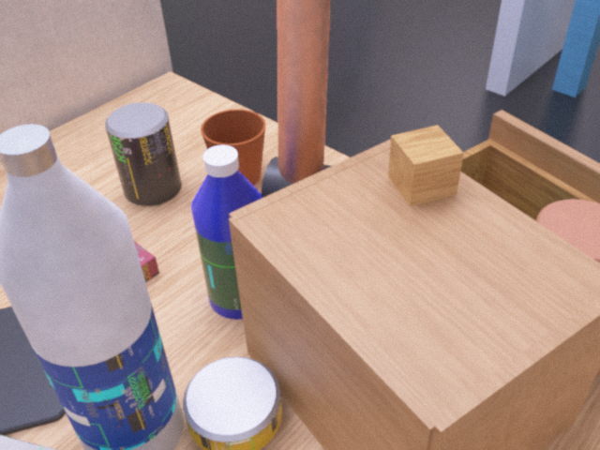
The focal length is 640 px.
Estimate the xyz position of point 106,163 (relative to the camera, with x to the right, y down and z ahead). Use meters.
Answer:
(-0.263, -0.083, 0.875)

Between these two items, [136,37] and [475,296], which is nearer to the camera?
[475,296]

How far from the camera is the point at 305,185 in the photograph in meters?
0.542

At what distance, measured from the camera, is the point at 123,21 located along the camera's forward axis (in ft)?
3.159

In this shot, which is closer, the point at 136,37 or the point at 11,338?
the point at 11,338

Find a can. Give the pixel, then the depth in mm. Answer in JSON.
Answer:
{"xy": [232, 405], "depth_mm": 549}

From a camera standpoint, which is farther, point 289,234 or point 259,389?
point 259,389

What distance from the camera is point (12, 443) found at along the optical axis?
52.6 cm

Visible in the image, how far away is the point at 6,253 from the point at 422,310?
268mm

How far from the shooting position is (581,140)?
2174mm

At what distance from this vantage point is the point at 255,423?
53.5cm

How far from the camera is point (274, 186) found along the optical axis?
640mm

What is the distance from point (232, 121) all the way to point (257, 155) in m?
0.066

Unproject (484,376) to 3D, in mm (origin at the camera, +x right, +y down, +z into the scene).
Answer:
(113, 93, 396)

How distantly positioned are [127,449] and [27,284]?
19.5cm

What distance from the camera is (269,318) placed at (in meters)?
0.531

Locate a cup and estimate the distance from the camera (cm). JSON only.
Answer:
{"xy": [236, 132], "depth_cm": 83.6}

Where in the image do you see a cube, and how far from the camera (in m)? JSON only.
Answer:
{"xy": [425, 165], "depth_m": 0.494}

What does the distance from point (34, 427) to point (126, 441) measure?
123 millimetres

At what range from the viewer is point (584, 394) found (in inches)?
20.74
